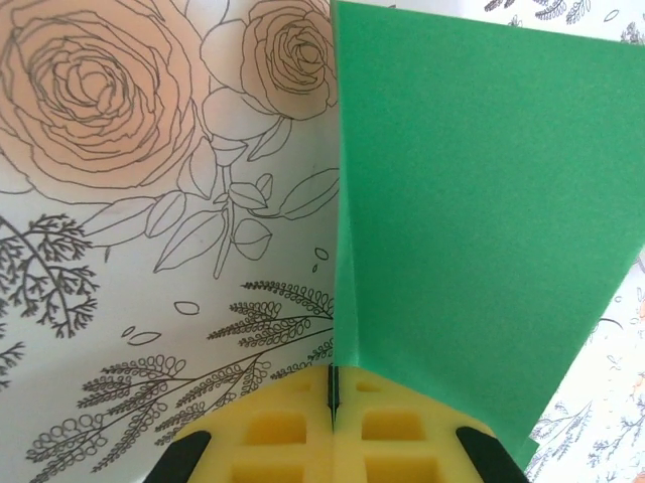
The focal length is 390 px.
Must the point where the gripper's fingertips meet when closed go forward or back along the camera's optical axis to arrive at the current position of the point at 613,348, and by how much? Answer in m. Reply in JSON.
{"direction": "forward", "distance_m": 0.107}

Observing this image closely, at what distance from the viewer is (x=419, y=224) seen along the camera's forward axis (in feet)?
0.302

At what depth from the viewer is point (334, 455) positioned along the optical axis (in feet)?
0.190

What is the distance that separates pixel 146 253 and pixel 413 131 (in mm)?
62

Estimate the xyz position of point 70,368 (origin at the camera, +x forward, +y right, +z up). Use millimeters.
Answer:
(75, -49, -25)

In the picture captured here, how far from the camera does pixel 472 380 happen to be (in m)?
0.099

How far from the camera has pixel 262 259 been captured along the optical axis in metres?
0.092

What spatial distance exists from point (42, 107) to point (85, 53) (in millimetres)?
12

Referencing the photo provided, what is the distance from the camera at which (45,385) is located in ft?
0.241

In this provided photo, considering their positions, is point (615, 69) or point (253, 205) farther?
point (253, 205)

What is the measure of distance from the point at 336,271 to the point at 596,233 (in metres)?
0.057

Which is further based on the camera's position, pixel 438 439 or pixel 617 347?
pixel 617 347

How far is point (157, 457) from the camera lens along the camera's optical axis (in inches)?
3.41

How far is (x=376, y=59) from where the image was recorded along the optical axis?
0.086 metres

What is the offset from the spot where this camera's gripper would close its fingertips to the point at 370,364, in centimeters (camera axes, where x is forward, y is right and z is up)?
(1.6, 1.1, 0.0)

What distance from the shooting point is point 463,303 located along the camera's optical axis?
0.306 ft

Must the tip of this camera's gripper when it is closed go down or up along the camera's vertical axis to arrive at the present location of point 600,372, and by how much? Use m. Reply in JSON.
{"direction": "down", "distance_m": 0.032}

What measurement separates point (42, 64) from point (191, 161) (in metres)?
0.029

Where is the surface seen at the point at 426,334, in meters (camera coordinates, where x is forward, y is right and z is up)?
(0.100, 0.026, -0.024)

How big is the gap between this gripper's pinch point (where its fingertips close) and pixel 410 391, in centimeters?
2.4

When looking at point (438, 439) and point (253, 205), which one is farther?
point (253, 205)

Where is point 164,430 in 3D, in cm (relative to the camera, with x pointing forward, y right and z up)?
(8.7, -3.6, -4.2)

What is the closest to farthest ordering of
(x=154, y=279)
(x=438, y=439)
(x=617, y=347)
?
(x=438, y=439) → (x=154, y=279) → (x=617, y=347)

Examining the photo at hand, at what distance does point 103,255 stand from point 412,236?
0.066 metres

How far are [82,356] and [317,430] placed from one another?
0.159ft

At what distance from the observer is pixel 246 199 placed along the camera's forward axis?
88 mm

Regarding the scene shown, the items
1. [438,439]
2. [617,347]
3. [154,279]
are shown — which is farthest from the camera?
[617,347]
